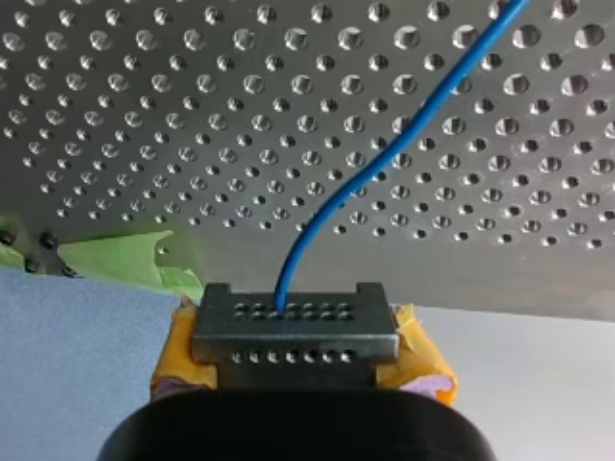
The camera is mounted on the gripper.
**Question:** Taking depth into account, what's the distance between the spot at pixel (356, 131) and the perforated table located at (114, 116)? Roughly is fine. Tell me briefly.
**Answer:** It's about 0.11 m.

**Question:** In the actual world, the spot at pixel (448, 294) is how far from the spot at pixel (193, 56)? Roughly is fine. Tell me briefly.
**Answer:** Roughly 0.19 m.

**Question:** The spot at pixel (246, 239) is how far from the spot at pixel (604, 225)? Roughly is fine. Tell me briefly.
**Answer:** The distance is about 0.18 m.

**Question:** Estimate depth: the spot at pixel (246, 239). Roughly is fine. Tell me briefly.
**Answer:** 0.32 m from the camera.

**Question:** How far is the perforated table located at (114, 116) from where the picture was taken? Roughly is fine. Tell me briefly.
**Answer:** Estimated at 0.27 m.

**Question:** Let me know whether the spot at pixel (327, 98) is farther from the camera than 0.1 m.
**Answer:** yes

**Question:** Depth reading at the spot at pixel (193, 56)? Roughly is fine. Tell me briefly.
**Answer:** Looks like 0.23 m.

